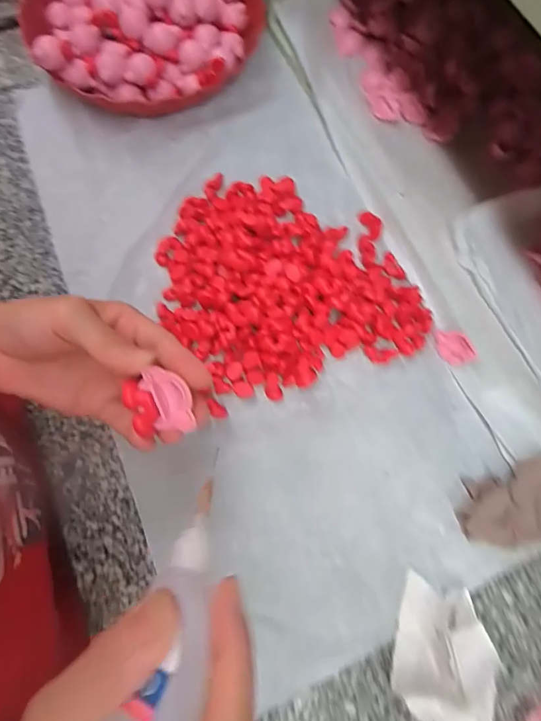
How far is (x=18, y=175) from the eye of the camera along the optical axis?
40.8 centimetres

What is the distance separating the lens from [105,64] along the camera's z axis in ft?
1.264

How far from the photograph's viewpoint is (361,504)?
39.3 cm

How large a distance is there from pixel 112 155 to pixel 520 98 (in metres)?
0.437

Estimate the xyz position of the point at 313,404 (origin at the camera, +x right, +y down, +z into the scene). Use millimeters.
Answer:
(36, 33, 405)

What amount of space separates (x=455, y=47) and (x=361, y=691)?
580 mm

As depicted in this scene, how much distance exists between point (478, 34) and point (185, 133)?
32.5cm

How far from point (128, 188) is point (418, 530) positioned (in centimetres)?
40.6

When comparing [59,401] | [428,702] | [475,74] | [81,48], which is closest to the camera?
[59,401]

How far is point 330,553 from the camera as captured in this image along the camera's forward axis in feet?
1.265

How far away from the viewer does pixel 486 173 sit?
17.26 inches

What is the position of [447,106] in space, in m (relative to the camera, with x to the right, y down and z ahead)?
(0.186, -0.270, 0.436)

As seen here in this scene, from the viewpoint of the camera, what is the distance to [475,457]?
1.328 ft

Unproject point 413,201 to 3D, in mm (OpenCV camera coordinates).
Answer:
(147, -169, 442)

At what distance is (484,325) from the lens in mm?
412

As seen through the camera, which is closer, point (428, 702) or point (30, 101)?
point (428, 702)

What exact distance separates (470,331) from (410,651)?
26.0cm

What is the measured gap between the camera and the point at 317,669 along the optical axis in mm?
370

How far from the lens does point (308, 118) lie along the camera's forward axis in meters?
0.443

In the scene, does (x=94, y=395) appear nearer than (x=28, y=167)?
Yes

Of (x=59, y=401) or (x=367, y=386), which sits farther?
(x=367, y=386)

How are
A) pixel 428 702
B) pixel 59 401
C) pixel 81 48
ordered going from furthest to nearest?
pixel 81 48, pixel 428 702, pixel 59 401

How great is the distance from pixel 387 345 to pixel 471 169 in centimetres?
20.9
